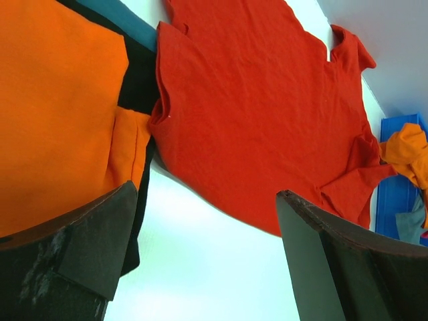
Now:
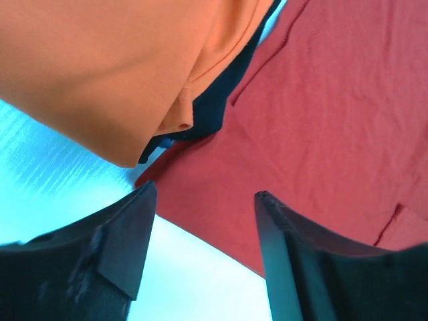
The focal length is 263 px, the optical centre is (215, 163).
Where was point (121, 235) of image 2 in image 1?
on the gripper
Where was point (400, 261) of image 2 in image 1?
on the gripper
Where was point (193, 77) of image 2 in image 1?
hidden
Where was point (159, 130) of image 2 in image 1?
moved
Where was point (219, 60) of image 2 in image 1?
hidden
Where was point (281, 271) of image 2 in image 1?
on the gripper
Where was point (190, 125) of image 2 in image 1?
moved
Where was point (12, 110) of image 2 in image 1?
out of view
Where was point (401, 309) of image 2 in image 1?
on the gripper
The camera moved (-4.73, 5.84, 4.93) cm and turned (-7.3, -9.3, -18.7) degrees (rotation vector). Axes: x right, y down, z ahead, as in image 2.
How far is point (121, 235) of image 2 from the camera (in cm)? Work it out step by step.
Match in image 1: it moves with the camera, so can't triangulate
Depth by eye ≈ 10.4 cm
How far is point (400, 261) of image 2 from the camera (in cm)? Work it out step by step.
Match in image 1: it moves with the camera, so can't triangulate
Depth by eye ≈ 4.1 cm
